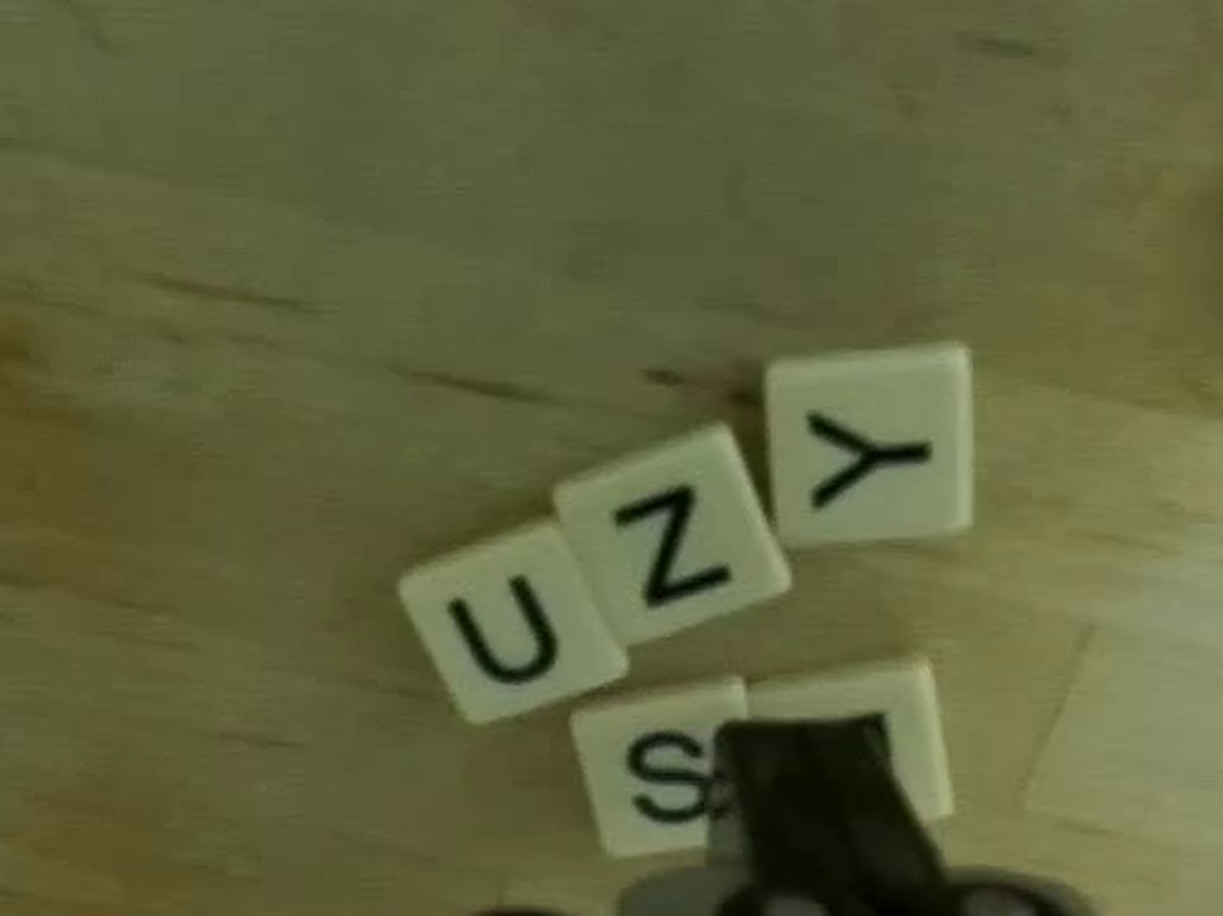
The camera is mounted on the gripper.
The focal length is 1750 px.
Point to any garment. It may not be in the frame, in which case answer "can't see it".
can't see it

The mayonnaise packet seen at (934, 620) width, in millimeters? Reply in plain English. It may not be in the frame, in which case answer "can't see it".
can't see it

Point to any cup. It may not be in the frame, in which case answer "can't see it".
can't see it

